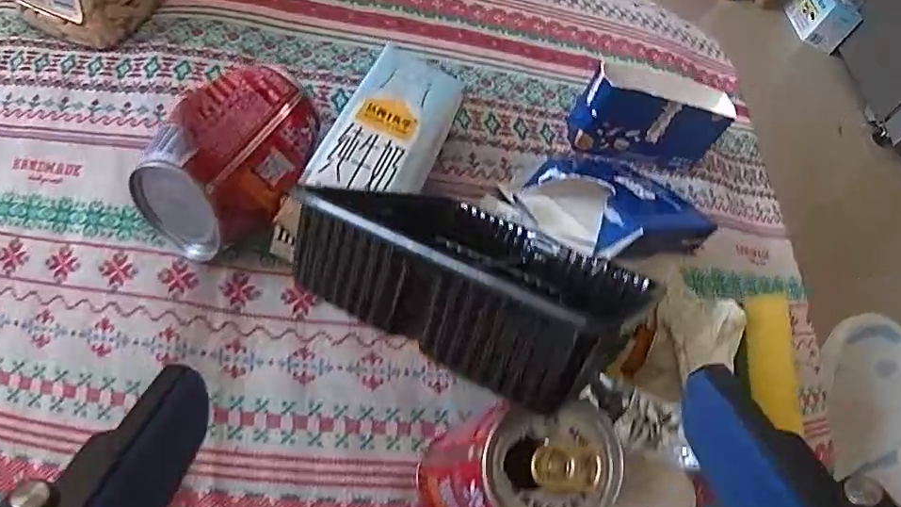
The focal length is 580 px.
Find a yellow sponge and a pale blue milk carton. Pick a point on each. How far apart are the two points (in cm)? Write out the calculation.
Yellow sponge: pixel (773, 359), depth ≈ 24.0 cm
Pale blue milk carton: pixel (389, 135), depth ≈ 26.2 cm
Offset across the image ≈ 21.2 cm
Depth offset = 26.2 - 24.0 = 2.2 cm
Straight-line distance = sqrt(offset across the image^2 + depth offset^2) = sqrt(21.2^2 + 2.2^2) = 21.3 cm
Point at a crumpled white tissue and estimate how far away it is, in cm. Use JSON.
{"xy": [704, 331], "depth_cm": 24.4}
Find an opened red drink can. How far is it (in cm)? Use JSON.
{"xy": [523, 482], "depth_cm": 15.9}
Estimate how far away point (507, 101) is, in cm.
34.7
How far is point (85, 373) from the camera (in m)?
0.200
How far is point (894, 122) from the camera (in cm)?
108.2
